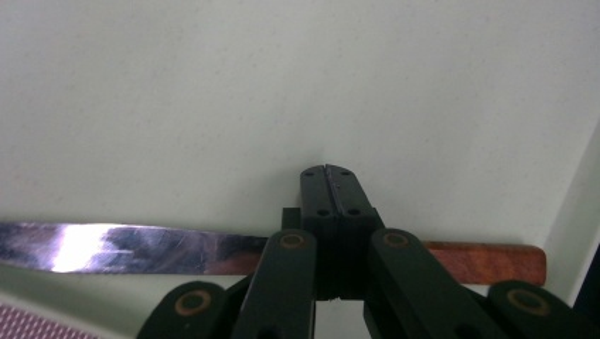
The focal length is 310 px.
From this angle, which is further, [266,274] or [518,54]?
[518,54]

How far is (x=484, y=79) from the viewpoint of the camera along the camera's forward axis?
0.440 ft

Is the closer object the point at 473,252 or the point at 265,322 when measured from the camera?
the point at 265,322

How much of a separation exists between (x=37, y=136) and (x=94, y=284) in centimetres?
5.3

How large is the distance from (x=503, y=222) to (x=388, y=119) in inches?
2.87

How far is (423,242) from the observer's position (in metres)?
0.12

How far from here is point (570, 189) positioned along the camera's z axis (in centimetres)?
14.4

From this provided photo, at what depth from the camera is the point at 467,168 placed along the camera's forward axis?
0.441ft

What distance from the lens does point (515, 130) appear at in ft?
0.45

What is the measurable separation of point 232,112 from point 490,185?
0.12 metres

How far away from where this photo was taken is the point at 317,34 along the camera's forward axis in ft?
0.39

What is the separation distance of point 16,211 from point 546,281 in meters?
0.21

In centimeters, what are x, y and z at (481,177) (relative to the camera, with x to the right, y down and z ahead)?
(8.1, 0.3, 13.6)

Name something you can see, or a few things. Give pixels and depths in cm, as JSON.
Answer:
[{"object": "knife", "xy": [128, 247], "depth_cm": 10.8}, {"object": "wooden handle", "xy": [488, 259], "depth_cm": 12.2}]

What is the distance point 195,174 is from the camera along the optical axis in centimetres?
11.2

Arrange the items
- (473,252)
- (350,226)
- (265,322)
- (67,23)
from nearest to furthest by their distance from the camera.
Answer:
(265,322), (350,226), (67,23), (473,252)

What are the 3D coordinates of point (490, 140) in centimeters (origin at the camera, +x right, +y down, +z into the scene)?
(8.5, -1.3, 13.6)

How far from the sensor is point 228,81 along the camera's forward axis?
0.371 ft
